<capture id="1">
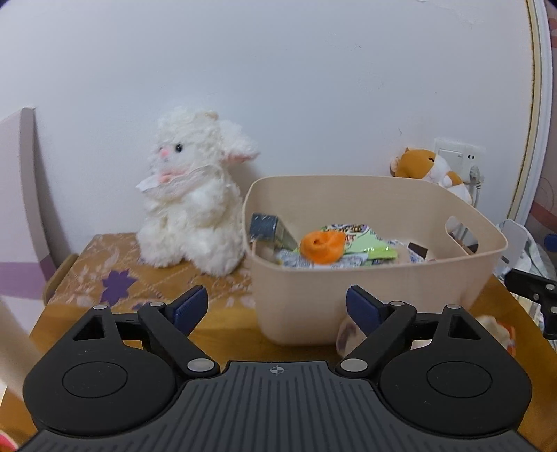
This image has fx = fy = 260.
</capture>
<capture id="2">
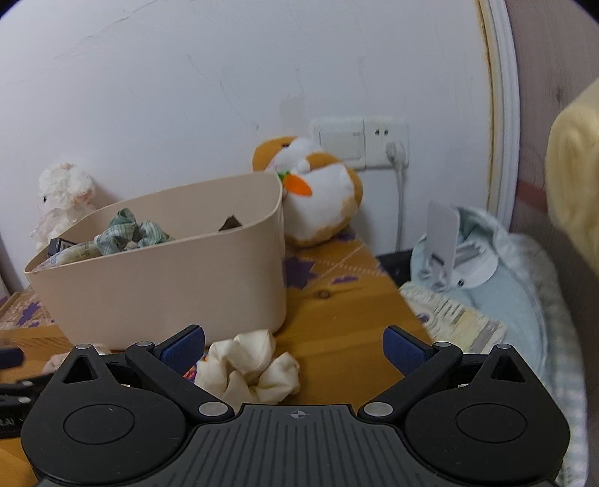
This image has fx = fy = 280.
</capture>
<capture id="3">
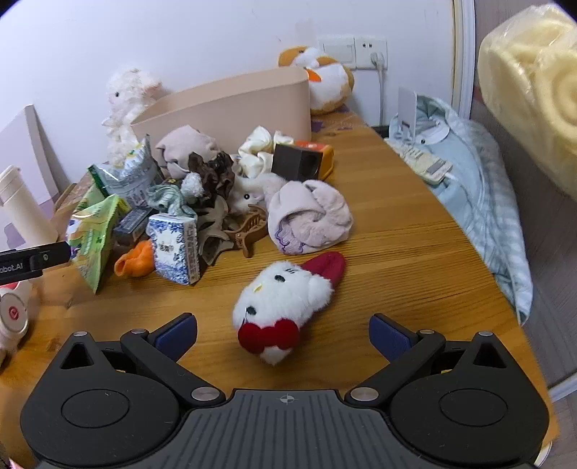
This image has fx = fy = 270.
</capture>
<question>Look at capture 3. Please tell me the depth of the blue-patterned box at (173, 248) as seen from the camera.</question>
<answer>0.233 meters.</answer>
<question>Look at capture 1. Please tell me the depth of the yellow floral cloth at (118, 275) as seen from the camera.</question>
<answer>0.345 meters.</answer>
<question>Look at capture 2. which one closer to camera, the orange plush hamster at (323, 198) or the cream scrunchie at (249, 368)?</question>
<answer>The cream scrunchie.</answer>
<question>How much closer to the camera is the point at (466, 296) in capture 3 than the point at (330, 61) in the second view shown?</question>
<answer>0.169 meters.</answer>
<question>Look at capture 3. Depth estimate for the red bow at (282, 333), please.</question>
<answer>0.166 meters.</answer>
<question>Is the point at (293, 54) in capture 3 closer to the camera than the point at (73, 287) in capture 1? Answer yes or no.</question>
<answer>No.</answer>
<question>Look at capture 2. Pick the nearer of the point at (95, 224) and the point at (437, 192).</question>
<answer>The point at (95, 224).</answer>
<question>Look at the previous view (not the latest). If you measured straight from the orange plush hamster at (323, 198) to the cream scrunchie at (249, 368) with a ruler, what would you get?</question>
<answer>0.250 meters.</answer>
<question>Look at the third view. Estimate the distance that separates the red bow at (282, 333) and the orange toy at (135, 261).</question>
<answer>0.192 meters.</answer>
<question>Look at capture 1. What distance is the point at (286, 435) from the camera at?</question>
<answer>0.039 meters.</answer>
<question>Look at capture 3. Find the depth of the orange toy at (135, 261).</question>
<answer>0.261 meters.</answer>
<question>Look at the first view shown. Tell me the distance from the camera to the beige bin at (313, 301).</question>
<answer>0.205 meters.</answer>
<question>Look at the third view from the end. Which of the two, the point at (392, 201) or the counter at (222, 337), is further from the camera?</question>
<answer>The point at (392, 201).</answer>
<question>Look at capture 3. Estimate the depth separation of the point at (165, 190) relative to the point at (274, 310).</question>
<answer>0.078 meters.</answer>
